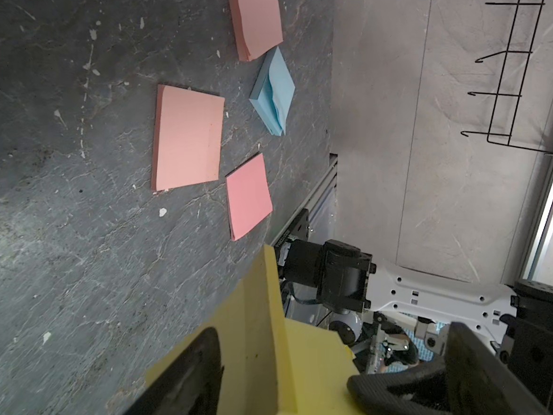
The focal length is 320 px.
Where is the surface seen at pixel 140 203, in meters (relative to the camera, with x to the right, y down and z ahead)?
(-0.096, -0.005, 0.257)

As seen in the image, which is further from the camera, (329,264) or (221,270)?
(329,264)

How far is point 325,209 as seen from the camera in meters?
0.720

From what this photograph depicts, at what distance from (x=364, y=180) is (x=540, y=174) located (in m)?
0.373

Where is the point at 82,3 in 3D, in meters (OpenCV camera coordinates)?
(-0.106, -0.107, 0.187)

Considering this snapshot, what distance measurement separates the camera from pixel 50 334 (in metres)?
0.221

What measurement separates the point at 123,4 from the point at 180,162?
110 millimetres

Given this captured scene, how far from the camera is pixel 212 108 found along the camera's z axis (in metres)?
0.296

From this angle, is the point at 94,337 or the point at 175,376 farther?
the point at 94,337

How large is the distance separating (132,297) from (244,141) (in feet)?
0.583

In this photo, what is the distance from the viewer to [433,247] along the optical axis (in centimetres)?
74.6

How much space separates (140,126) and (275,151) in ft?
0.739

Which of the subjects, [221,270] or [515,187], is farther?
[515,187]

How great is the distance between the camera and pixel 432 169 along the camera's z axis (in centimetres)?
66.0

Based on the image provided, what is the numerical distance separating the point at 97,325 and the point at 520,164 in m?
0.709

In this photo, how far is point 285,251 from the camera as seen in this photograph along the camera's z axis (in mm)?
515

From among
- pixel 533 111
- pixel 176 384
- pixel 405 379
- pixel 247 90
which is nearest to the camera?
pixel 176 384

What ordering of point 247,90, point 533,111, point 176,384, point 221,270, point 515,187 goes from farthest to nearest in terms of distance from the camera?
point 515,187 > point 533,111 > point 221,270 > point 247,90 > point 176,384

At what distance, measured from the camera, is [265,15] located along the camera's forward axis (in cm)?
32.8

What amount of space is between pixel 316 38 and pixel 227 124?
0.273 m

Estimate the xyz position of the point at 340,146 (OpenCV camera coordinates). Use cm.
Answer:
(15.6, -13.9, 74.2)

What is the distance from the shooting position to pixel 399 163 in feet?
2.262

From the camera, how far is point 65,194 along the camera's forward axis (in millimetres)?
207
